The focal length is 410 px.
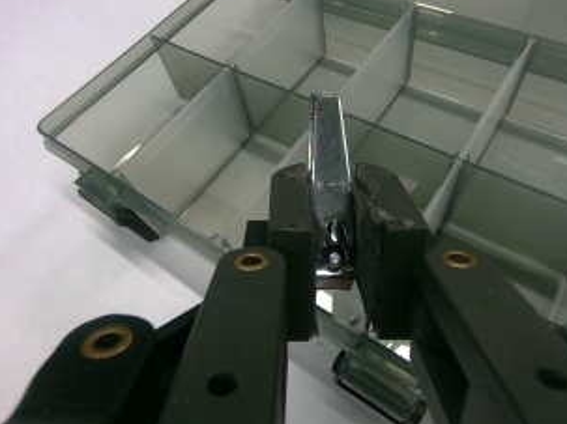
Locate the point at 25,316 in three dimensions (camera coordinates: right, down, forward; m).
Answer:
(-0.104, 0.042, 0.168)

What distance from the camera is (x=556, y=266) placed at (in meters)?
0.14

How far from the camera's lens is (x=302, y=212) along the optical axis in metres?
0.09

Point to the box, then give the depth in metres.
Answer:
[227, 107], 0.172 metres

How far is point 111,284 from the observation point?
168 millimetres

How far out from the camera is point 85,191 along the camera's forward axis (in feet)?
0.51

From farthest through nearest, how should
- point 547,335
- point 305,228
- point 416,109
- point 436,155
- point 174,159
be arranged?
point 416,109 → point 174,159 → point 436,155 → point 305,228 → point 547,335

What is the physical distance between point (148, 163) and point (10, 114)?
13.6 centimetres

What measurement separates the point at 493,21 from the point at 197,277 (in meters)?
0.20

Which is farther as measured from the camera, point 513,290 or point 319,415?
point 319,415

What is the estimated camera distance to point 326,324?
0.11 metres

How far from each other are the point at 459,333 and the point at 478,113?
15.0 cm

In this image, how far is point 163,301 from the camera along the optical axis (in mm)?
160

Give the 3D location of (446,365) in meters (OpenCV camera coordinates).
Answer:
(0.029, 0.027, 0.070)

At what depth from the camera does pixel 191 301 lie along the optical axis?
15.8 cm

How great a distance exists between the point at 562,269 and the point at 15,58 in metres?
0.32

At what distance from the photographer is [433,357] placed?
0.238 feet
